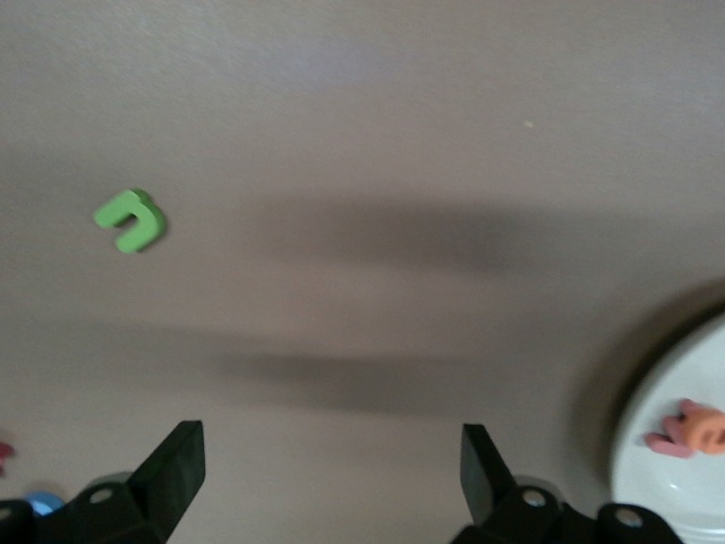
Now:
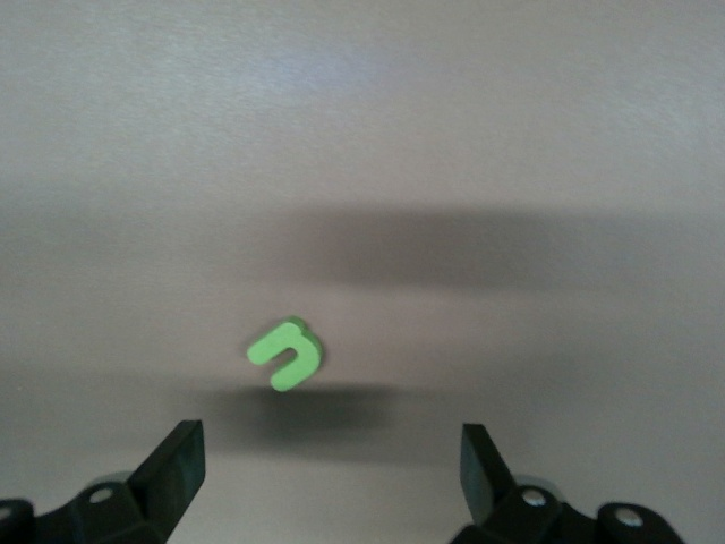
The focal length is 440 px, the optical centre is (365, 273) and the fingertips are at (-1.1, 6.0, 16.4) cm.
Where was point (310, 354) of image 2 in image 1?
[149, 220]
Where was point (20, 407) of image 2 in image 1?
out of view
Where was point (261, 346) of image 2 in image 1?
[105, 210]
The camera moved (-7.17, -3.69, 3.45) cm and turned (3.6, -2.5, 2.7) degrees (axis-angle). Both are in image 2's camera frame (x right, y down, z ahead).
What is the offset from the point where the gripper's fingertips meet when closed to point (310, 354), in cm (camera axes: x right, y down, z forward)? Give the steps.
Same point in image 1: (149, 220)
Lens distortion: small
With the camera's turn undone = (149, 220) rotated by (-3.6, 2.5, -2.7) degrees = (172, 258)
Disparity in x = 172 − 310 = -138 px
Pixels from centre = 172 − 365 = -193 px
Depth = (focal length × move right − pixels from centre × move ahead) ÷ disparity = (440 × (-7.17) − (-193) × 3.45) ÷ (-138) = (-3154.8 − (-665.85)) ÷ (-138) = -2488.95 ÷ (-138) = 18.0 cm
Right of the camera = (x − centre x) × depth ÷ focal length = (310 − 365) × 18.0 ÷ 440 = -2.2 cm
Down from the camera = (y − centre y) × depth ÷ focal length = (354 − 273) × 18.0 ÷ 440 = 3.3 cm
Offset = (right, down, depth) − fingertips = (-2.2, 3.3, 18.0) − (-1.1, 6.0, 16.4) = (-1.1, -2.7, 1.6) cm
Would the fingertips close on that exact spot? no
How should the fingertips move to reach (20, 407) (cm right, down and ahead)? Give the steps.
Same point in image 1: out of view, so can't triangulate
Depth by eye ≈ 18.4 cm
Right of the camera ≈ -14.6 cm
Down from the camera ≈ 5.7 cm
Offset = (right, down, depth) − fingertips = (-14.6, 5.7, 18.4) − (-1.1, 6.0, 16.4) = (-13.5, -0.3, 2.0) cm
Would the fingertips close on that exact spot? no
